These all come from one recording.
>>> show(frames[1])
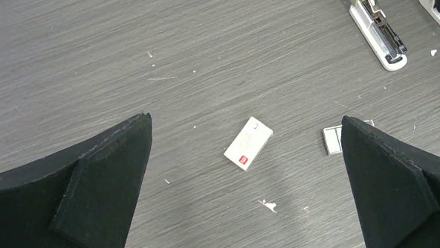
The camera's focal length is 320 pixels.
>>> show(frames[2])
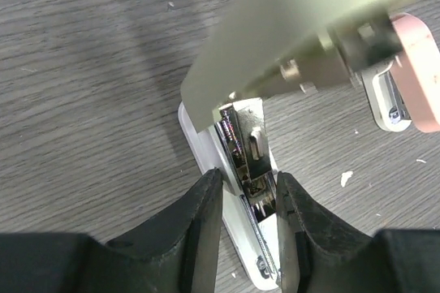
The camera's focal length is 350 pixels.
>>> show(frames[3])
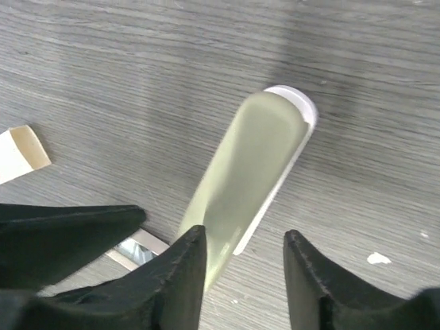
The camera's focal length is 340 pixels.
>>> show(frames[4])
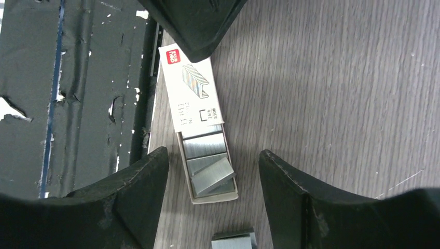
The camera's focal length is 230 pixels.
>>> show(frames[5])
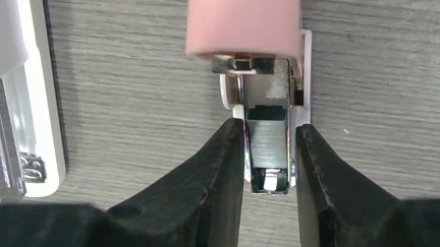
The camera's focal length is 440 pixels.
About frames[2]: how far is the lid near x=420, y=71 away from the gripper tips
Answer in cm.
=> 10.3
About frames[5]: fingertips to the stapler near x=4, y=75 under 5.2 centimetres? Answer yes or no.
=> no
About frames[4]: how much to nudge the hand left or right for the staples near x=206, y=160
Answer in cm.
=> 0.4 to the left
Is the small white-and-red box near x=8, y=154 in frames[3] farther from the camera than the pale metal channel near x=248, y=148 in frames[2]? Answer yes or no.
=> yes
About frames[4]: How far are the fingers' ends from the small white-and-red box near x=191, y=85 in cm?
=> 4.7
